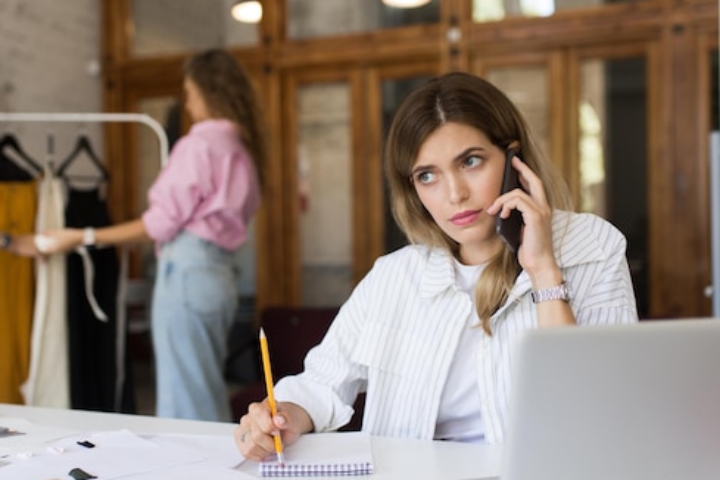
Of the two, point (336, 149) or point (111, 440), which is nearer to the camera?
point (111, 440)

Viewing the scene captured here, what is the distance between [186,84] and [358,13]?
2086 millimetres

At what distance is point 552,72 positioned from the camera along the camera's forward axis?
4.52 meters

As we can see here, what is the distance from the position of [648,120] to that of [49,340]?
2.95 meters

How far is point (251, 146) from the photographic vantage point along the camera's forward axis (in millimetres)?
3131

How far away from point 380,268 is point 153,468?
2.08ft

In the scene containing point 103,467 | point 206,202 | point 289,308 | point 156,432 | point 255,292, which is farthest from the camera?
point 255,292

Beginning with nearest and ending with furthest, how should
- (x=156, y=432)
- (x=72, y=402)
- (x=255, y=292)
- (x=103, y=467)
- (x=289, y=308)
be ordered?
1. (x=103, y=467)
2. (x=156, y=432)
3. (x=72, y=402)
4. (x=289, y=308)
5. (x=255, y=292)

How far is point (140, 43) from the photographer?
5419 mm

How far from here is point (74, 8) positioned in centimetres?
507

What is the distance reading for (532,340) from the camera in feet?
2.47

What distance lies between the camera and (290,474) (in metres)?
1.17

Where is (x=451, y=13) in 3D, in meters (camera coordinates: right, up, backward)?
(0.47, 1.18, -4.69)

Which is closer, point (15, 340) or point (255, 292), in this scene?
point (15, 340)

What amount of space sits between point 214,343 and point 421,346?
5.46ft

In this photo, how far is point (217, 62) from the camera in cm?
308

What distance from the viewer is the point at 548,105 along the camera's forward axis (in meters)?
4.58

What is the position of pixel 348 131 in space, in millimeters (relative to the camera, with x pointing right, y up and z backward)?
(-67, 605, -4994)

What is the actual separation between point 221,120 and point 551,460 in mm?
2441

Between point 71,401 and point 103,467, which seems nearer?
point 103,467

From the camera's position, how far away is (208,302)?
3.01m

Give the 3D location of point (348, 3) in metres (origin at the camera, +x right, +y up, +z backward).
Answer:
(-0.07, 1.33, -5.03)

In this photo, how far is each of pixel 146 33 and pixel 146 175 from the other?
0.88m
